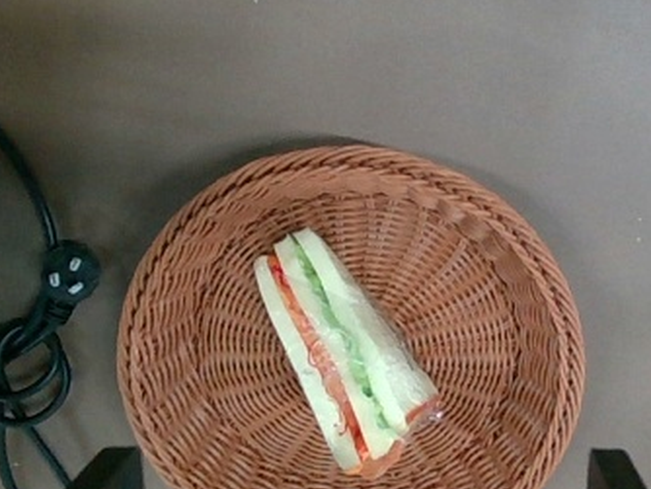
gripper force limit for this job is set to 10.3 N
Question: Estimate the camera's range to the spot at pixel (503, 437). I need it in centimetres.
Answer: about 51.4 centimeters

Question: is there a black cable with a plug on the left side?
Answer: yes, a black cable with a plug is lying on the left.

Question: How far into the scene is the spot at pixel (503, 71), counting from the camera in centimetres?
Answer: about 46.5 centimeters

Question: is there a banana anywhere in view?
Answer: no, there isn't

Question: How far does the camera sit from the spot at pixel (459, 152) in centimetres?
Answer: about 48.4 centimeters

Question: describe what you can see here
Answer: a round brown woven basket sits on a plain grey surface with a wrapped sandwich inside it. a black cable with a plug lies to the left, and two dark gripper tips poke in at the bottom edge.

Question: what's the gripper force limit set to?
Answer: the gripper force limit is set to 10.3 N.

